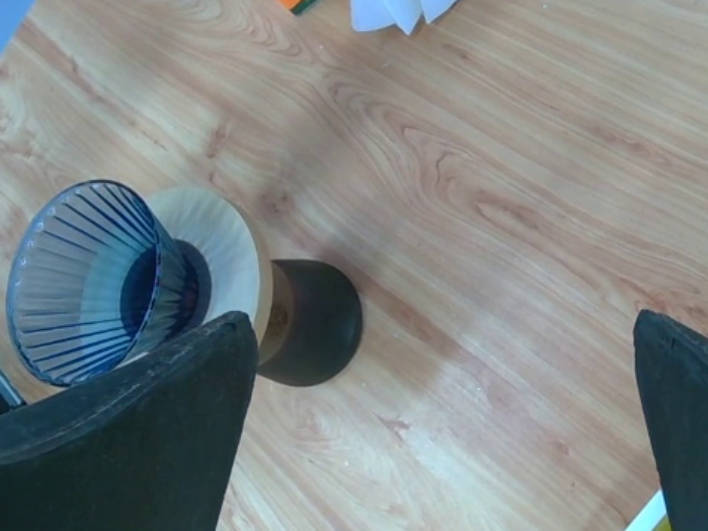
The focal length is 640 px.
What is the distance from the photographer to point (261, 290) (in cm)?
32.5

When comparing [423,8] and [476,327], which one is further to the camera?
[423,8]

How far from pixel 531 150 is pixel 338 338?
0.18 meters

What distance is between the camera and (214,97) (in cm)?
56.5

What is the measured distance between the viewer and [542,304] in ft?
1.30

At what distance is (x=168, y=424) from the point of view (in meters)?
0.11

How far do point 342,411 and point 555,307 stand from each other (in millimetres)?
164

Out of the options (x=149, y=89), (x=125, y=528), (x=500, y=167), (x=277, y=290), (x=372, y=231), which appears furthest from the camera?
(x=149, y=89)

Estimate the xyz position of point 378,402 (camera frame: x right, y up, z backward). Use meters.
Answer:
(0.018, -0.093, -0.439)

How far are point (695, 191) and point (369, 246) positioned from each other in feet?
0.73

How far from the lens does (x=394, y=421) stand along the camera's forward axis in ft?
1.41

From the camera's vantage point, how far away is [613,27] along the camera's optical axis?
405 mm

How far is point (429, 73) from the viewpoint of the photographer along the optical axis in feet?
1.54

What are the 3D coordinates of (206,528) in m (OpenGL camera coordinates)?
(-0.027, -0.049, -0.125)

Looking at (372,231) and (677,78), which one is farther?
(372,231)

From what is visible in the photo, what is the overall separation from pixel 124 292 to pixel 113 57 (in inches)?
14.19

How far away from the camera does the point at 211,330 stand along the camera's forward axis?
0.13 metres
